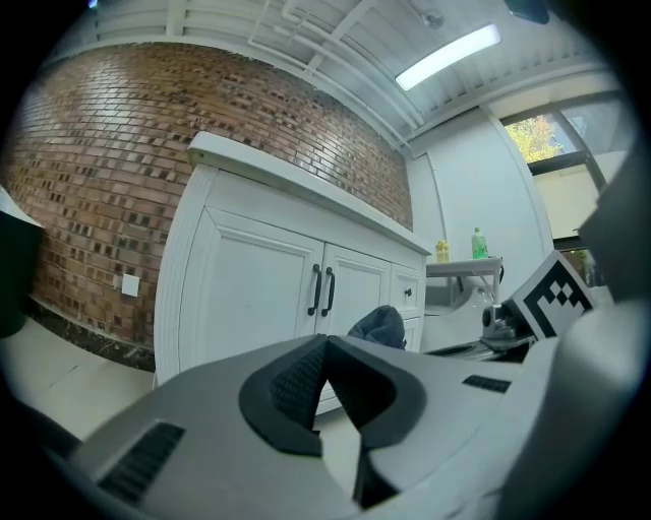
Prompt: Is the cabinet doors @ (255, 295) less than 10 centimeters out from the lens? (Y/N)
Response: N

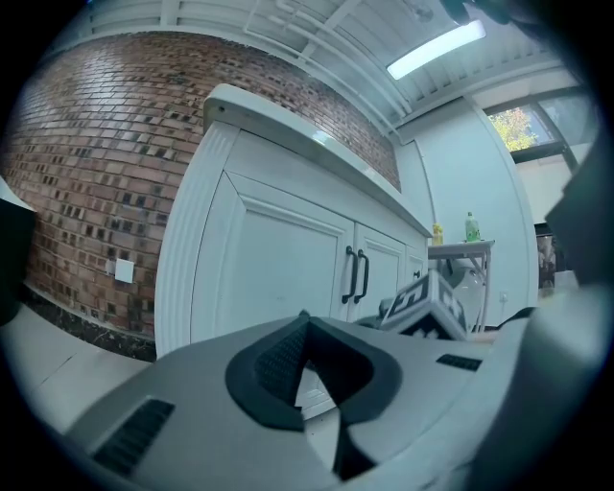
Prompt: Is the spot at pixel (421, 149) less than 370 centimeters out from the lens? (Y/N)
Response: Y

